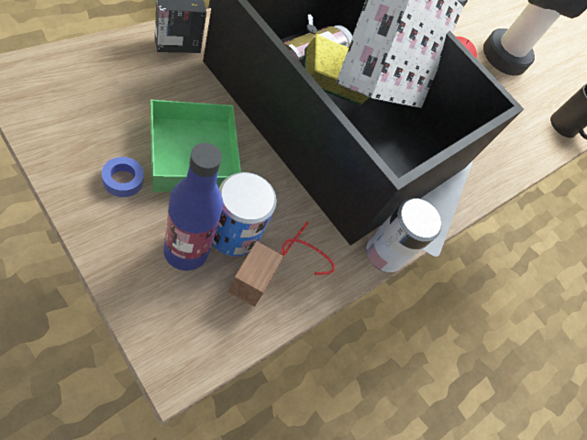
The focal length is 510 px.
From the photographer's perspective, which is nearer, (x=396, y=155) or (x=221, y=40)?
(x=221, y=40)

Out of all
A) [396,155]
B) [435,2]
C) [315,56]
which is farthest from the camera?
[396,155]

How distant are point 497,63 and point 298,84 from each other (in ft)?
1.935

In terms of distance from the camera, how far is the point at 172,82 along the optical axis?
0.835 metres

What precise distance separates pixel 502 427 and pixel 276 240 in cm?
137.5

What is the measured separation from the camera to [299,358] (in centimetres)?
163.1

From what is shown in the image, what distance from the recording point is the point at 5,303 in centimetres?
148.9

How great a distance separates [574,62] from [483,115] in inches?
21.24

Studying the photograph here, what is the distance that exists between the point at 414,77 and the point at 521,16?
1.352 ft

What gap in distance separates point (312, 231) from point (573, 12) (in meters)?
0.679

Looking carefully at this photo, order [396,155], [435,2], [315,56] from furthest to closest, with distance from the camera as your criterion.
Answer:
1. [396,155]
2. [315,56]
3. [435,2]

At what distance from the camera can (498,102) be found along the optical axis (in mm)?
793

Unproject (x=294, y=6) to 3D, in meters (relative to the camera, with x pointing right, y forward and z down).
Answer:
(0.003, 0.885, -0.368)

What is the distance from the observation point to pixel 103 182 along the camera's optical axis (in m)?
0.714

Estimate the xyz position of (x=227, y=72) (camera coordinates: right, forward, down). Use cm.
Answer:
(-10.4, 82.5, -23.5)

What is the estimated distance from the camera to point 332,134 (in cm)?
68.7

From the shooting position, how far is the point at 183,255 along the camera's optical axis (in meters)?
0.651

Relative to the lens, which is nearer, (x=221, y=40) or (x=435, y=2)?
(x=435, y=2)

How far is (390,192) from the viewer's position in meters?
0.650

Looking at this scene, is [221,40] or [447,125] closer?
[221,40]

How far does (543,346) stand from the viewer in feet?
6.211

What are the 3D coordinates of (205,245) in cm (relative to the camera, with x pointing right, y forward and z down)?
(-10.8, 64.1, 3.1)

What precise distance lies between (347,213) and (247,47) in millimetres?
282
